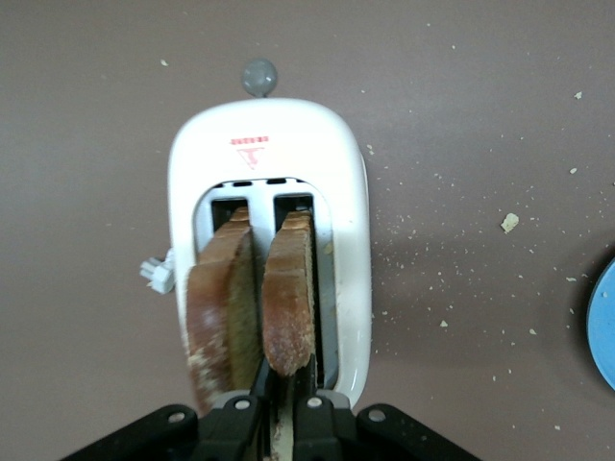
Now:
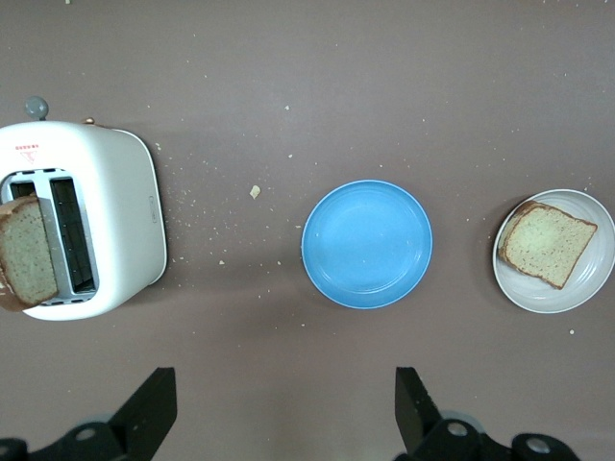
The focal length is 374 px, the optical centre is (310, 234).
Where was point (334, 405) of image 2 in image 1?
out of view
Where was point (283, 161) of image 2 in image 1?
[561, 179]
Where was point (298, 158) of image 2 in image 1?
[585, 175]
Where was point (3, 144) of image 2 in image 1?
[212, 135]
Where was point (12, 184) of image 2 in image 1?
[214, 203]
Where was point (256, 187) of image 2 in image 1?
[512, 216]
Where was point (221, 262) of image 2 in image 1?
[443, 323]
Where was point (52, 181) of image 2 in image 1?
[277, 199]
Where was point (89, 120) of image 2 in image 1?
hidden
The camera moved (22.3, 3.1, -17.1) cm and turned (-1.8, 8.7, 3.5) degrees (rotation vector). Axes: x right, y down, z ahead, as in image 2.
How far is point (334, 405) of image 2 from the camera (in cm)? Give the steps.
In image 1: out of view, so can't triangulate
Depth ≈ 63.0 cm
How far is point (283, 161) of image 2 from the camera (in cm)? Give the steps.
In image 1: (561, 179)
Lens distortion: small
Corrected for the turn = (561, 179) rotated by (1.8, -8.7, -3.5) degrees = (483, 160)
Parallax in x = 483 − 283 = 200 px
Pixels from centre = 483 − 310 = 173 px
Depth = (focal length × move right − pixels from centre × move ahead) / parallax = (374 × 22.3 − 173 × (-17.1)) / 200 = (8340.2 − (-2958.3)) / 200 = 11298.5 / 200 = 56.5 cm
